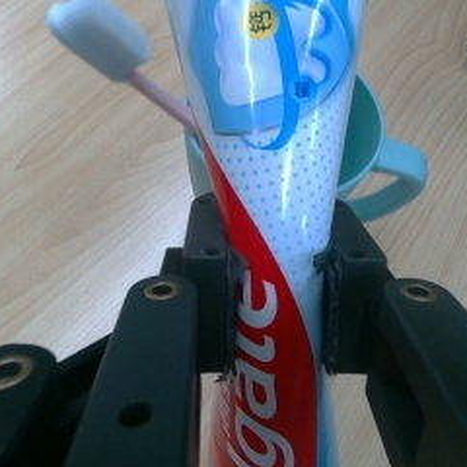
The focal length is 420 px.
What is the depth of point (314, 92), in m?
0.080
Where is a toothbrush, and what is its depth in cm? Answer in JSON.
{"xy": [94, 30], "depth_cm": 11.6}
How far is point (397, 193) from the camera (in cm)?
21.0
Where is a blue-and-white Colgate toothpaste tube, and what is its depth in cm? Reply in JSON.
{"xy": [265, 51], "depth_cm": 7.7}
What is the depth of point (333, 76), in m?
0.080
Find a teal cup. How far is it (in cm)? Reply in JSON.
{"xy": [374, 154], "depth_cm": 17.9}
